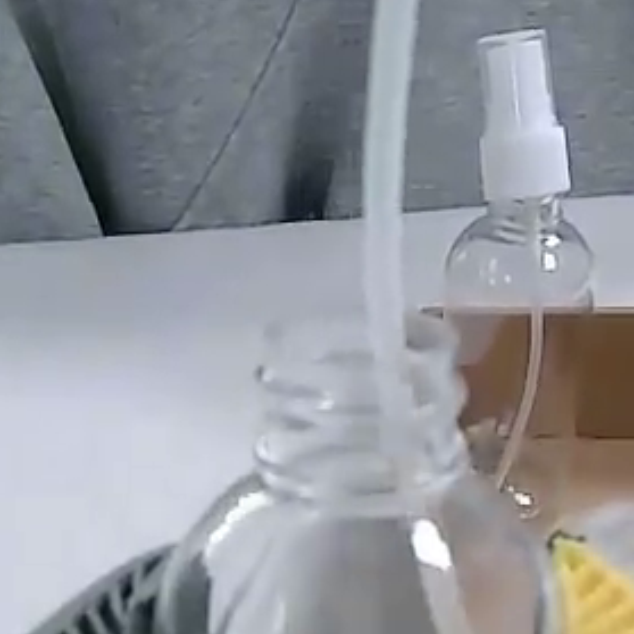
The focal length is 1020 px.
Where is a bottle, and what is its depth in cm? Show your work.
Location: (521, 262)
Edge pixels: (446, 282), (591, 282)
Apparent span = 591 - 446 = 145 px
Physical span: about 4.1 cm
Depth = focal length * physical span / apparent span = 1020 * 4.1 / 145 = 28.8 cm
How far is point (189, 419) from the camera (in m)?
0.37
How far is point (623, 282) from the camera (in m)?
0.45
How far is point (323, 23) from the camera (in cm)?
44.8
